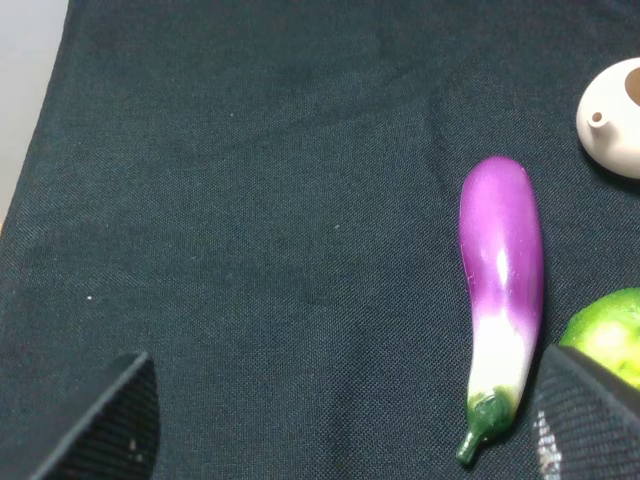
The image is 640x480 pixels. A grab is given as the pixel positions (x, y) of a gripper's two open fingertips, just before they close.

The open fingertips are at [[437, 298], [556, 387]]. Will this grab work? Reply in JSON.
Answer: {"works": true}

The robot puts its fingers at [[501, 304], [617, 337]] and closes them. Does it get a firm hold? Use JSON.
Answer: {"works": false, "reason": "finger_hits_object"}

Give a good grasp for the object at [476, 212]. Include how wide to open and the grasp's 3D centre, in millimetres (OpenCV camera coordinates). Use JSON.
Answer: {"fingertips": [[445, 294], [558, 304]], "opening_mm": 68, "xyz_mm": [113, 39, 379]}

